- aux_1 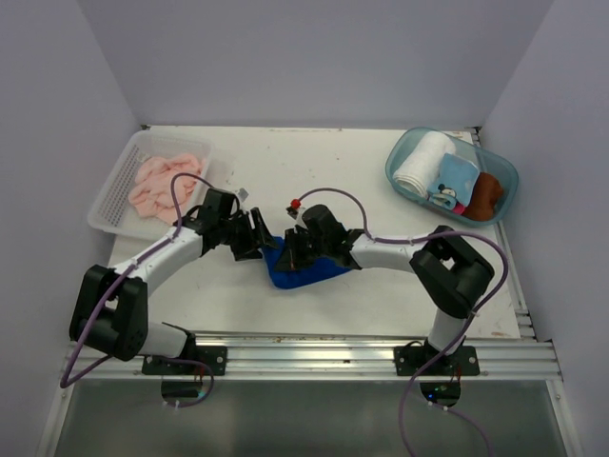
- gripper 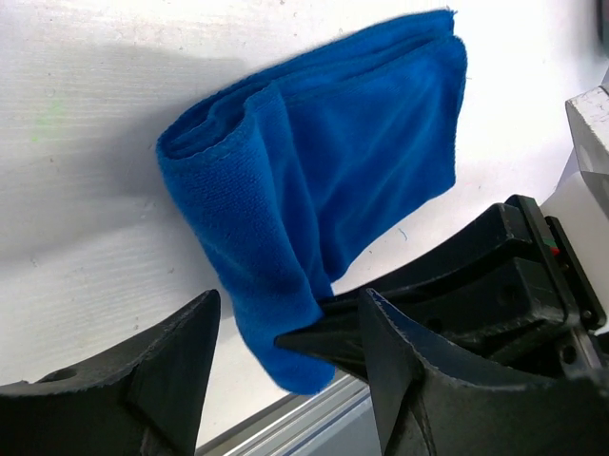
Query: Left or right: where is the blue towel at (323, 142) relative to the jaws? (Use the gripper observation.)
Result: right
